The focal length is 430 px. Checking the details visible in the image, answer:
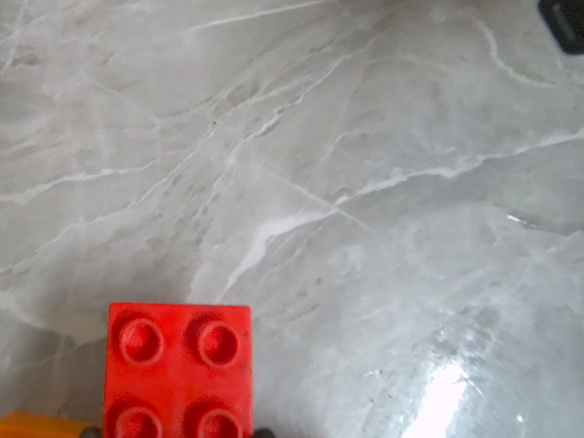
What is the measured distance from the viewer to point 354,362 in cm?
14.5

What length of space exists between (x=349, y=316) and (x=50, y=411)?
3.81 inches

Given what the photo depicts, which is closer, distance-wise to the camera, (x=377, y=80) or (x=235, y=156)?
(x=235, y=156)

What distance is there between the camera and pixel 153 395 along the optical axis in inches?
3.35

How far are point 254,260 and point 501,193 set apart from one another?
3.47 inches

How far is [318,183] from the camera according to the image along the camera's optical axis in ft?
0.509

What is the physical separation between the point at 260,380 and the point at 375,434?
0.121 feet

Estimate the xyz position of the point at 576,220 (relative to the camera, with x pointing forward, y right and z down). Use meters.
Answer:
(0.176, 0.091, 0.000)

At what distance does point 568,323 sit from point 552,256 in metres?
0.020

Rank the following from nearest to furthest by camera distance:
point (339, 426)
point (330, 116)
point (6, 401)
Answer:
point (6, 401) → point (339, 426) → point (330, 116)

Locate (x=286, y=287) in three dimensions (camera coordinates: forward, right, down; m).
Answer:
(0.144, -0.003, 0.021)

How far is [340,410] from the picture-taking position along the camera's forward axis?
0.461 feet

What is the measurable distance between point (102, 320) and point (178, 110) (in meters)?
0.072

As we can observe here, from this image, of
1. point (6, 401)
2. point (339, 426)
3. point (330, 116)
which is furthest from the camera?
point (330, 116)

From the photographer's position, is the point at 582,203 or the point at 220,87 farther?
the point at 582,203

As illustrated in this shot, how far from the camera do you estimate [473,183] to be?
0.170 metres

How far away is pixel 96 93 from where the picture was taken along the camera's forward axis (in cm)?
14.1

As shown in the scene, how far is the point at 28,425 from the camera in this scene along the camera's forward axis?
0.333ft

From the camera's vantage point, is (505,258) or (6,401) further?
(505,258)

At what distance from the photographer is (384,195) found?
0.160 m

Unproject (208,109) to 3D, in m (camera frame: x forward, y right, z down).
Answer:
(0.151, -0.030, -0.037)

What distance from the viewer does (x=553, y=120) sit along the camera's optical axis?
0.184m

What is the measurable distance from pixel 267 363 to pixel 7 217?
95 mm
